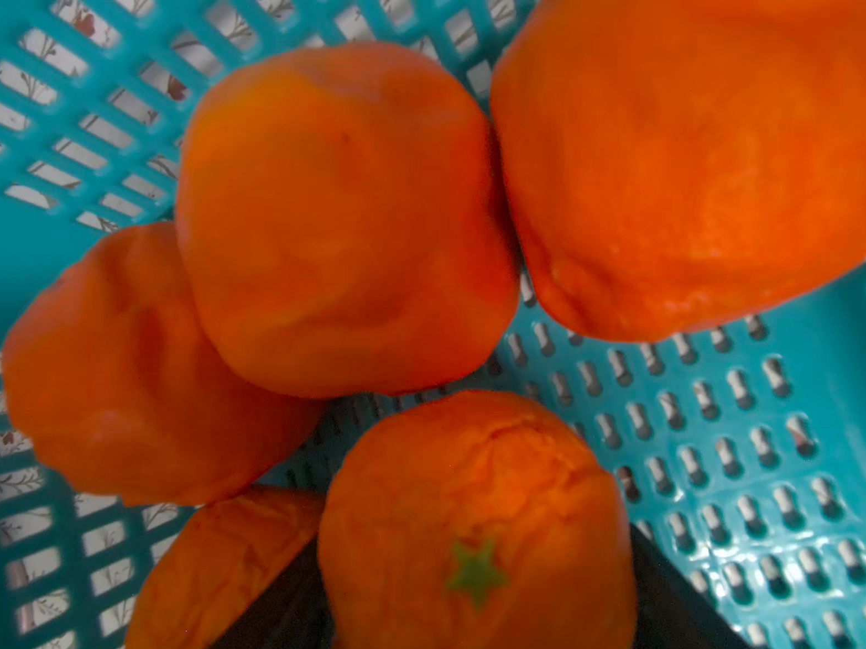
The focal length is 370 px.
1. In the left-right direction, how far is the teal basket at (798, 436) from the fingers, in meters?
right 0.085
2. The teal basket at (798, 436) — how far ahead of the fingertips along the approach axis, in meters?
0.013
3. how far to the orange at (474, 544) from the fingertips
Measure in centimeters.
4.0
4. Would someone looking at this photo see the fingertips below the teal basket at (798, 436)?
yes
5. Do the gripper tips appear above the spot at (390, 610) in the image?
yes
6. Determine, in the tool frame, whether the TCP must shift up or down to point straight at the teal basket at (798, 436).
up
